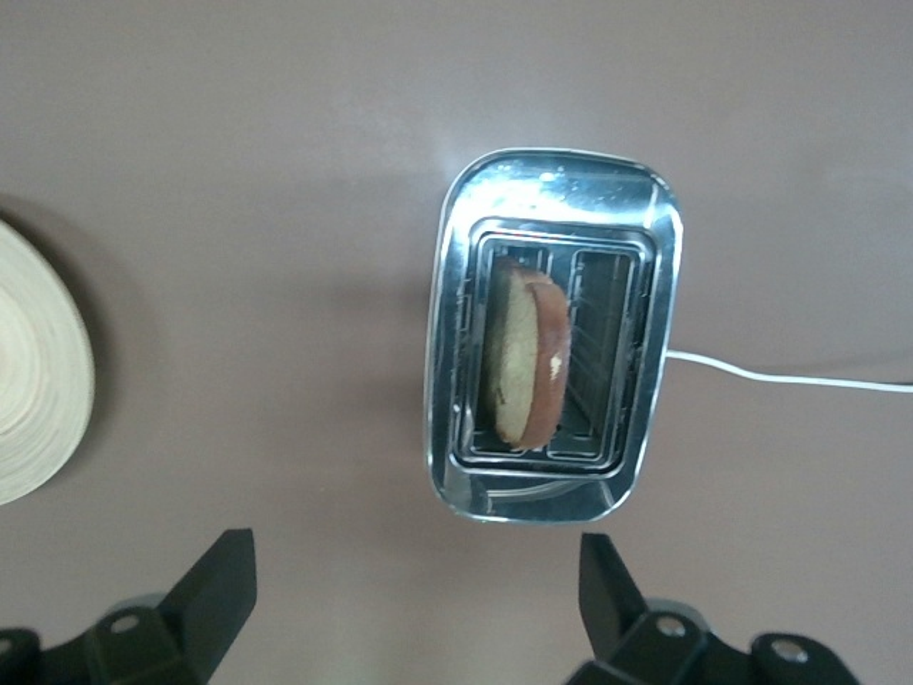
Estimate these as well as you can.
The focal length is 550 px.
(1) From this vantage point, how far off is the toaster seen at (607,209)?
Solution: approx. 33 cm
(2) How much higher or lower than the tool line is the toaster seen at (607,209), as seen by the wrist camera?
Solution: up: 12 cm
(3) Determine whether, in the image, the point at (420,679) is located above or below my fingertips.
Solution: below
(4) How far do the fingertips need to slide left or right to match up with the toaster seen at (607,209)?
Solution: right: 10 cm
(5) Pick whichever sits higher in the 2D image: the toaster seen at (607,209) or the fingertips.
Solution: the toaster seen at (607,209)
